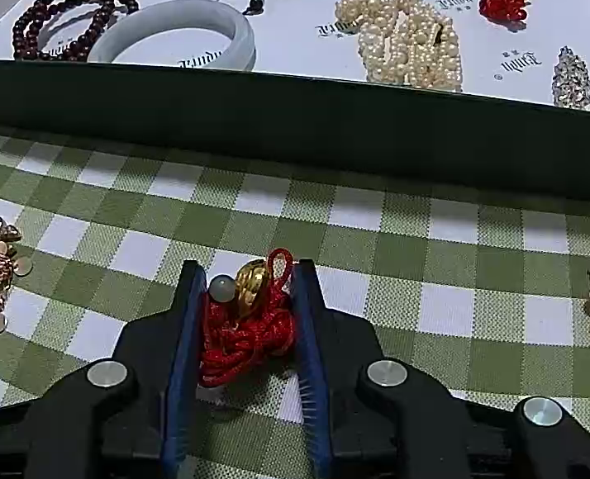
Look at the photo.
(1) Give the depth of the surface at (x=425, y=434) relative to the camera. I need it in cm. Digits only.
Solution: 7
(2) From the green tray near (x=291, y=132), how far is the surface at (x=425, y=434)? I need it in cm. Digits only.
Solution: 10
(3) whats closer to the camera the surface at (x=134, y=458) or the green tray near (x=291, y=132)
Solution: surface at (x=134, y=458)
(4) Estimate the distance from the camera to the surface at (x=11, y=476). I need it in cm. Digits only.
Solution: 6
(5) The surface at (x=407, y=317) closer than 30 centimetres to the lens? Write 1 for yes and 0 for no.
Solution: 1
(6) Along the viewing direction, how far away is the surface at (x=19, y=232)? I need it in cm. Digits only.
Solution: 15
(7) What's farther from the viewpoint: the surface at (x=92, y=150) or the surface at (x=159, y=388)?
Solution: surface at (x=92, y=150)
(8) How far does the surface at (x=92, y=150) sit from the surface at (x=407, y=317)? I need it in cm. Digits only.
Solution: 12
